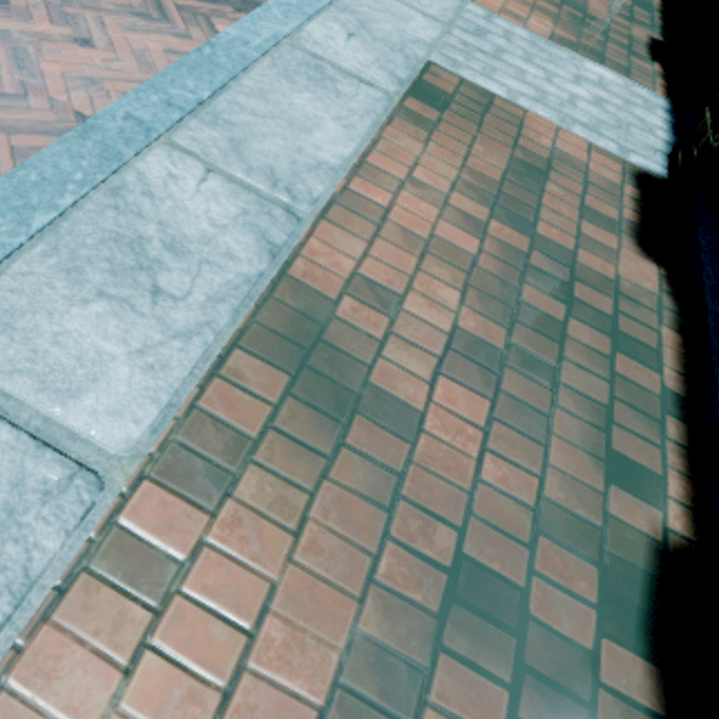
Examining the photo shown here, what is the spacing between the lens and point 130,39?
3153mm

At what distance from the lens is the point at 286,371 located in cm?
211

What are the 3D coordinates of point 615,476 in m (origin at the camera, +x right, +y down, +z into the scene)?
(0.78, 0.35, 2.38)

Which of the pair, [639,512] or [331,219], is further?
[331,219]

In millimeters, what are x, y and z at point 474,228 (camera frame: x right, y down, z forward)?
(466, -556, 2991)

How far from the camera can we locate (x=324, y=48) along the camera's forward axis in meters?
3.52

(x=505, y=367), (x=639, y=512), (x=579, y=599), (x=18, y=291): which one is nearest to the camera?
(x=18, y=291)

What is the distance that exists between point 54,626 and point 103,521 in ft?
0.79

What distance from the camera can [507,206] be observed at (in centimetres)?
322

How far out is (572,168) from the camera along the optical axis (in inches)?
146

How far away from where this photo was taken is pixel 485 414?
2.32 metres

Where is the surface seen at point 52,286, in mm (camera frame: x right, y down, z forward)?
(-866, -208, 1918)

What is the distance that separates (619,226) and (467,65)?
1327 millimetres

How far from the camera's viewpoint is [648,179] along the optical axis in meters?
3.97

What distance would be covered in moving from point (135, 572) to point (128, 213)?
117 cm

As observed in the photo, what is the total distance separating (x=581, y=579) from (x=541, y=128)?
2620 mm

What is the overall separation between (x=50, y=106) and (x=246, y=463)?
5.72 ft

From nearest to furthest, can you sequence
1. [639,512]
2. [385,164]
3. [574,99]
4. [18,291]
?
[18,291] < [639,512] < [385,164] < [574,99]

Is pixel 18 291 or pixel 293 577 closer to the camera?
pixel 293 577

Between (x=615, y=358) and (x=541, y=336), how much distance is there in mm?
308

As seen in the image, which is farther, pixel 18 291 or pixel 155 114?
pixel 155 114

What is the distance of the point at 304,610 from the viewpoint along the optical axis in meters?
1.68

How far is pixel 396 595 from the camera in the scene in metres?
1.81
